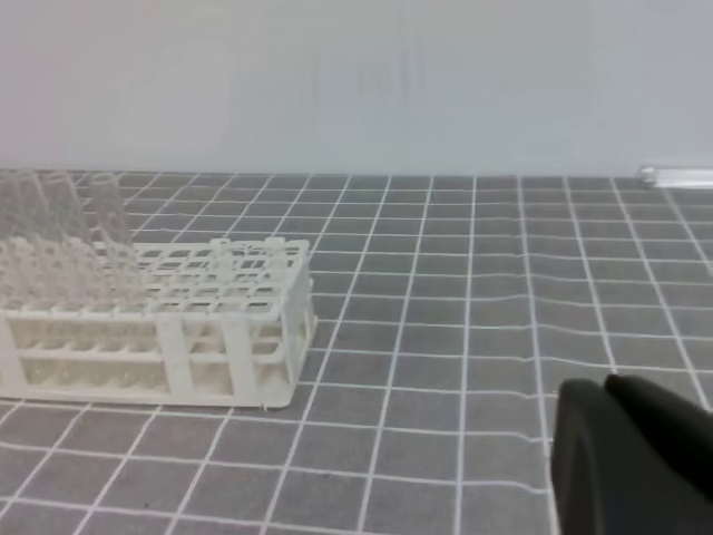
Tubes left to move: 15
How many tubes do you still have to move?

15 tubes

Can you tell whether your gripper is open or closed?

Not clearly; it's only partly in view.

Based on this photo, what's the distance between the surface at (90, 149) and the holder seen at (241, 336), in mm? Leave out the unit.

587

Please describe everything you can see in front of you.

I see a grey surface marked with a grid of pale lines, with a plain pale wall or panel behind it. On the left is a white plastic rack with several clear tubes standing in it. A dark, rounded shape, probably part of my gripper, is at the lower right, and a small whitish object sits at the far right edge.

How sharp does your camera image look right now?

The image is somewhat soft and lacks fine detail, though the main shapes are still clear.

